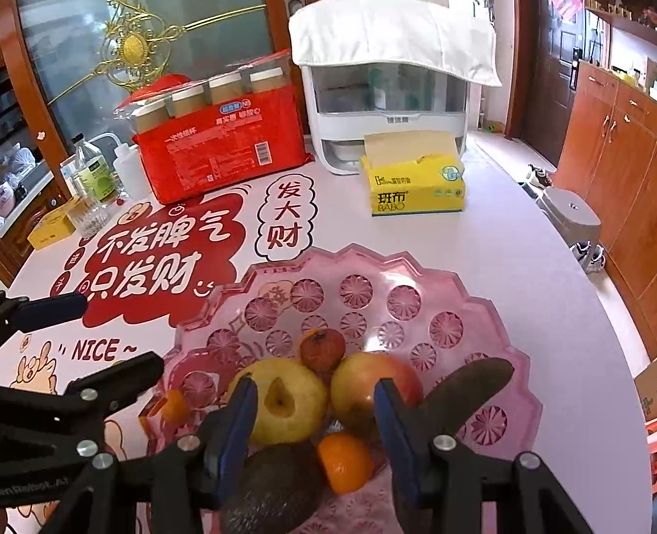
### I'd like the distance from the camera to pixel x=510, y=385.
6.6 in or so.

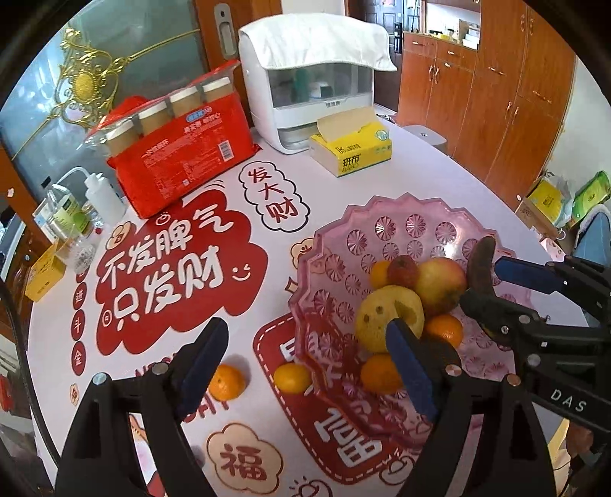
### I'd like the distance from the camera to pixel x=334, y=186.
15.2 in or so.

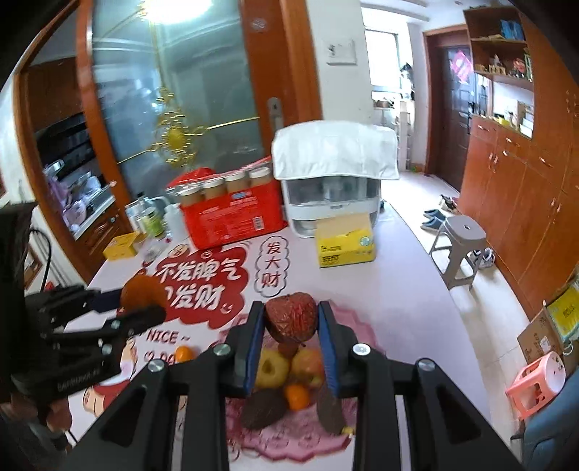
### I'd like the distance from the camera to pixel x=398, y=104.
87.0 in or so.

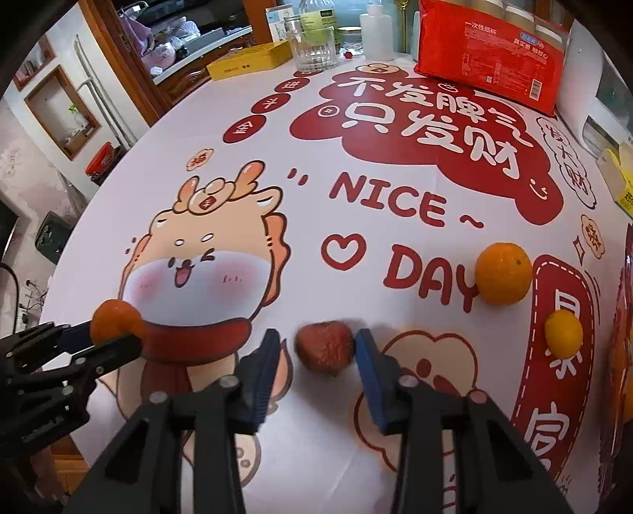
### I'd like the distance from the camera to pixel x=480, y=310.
5.1 in or so.

